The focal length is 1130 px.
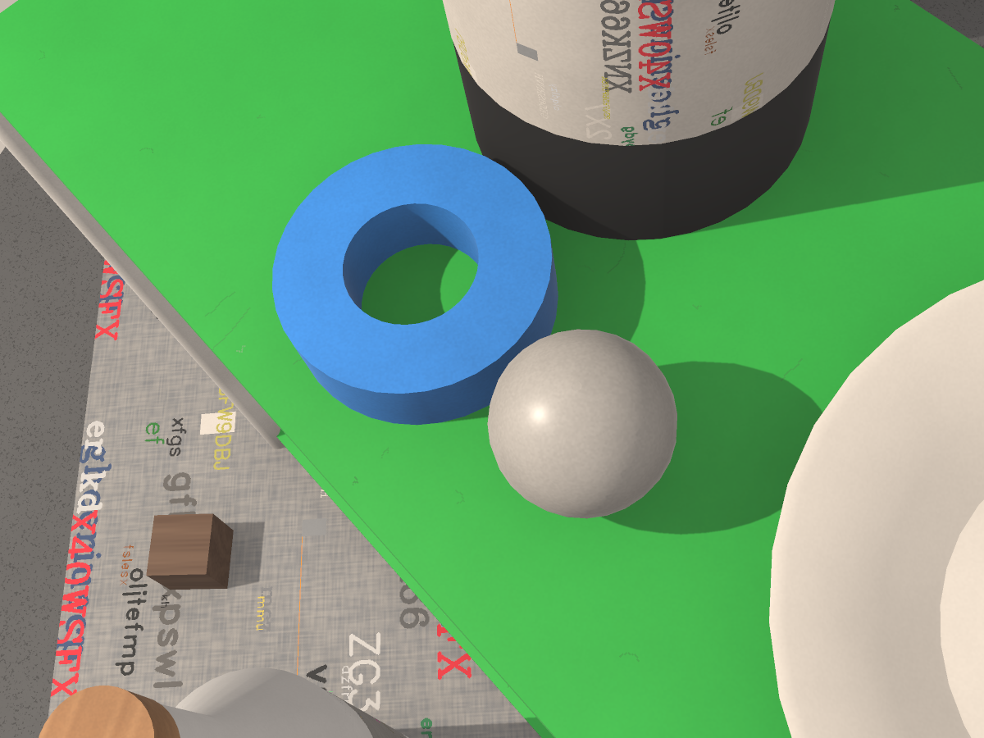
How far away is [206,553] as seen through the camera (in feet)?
1.886

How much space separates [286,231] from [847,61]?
0.491 ft

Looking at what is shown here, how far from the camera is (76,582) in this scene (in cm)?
61.1

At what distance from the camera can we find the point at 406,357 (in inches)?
9.90

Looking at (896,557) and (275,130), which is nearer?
(896,557)

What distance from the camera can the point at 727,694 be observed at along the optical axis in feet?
0.761

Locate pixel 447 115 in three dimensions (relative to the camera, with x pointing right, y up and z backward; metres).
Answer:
(-0.012, 0.068, -0.301)

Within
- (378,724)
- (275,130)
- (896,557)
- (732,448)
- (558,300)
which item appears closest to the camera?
(896,557)

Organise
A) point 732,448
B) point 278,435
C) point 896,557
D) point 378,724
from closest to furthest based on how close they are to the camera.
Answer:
1. point 896,557
2. point 732,448
3. point 378,724
4. point 278,435

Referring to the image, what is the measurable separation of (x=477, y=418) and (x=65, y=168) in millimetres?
139

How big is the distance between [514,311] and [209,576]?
1.227ft

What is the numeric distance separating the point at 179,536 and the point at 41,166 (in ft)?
0.832

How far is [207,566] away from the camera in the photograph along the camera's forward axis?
1.881ft

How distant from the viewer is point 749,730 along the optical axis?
22.9 centimetres

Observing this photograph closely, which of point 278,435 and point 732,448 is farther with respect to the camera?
point 278,435

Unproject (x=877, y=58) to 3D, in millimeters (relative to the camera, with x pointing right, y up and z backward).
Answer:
(99, 80, -291)

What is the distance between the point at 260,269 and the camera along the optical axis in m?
0.288

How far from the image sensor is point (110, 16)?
33.0cm

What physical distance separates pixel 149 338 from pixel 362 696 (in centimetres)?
25.0

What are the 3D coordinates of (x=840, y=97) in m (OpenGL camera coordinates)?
(0.089, 0.069, -0.287)

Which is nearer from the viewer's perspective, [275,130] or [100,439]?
[275,130]

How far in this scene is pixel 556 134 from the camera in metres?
0.245

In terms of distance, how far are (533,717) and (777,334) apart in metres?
0.328
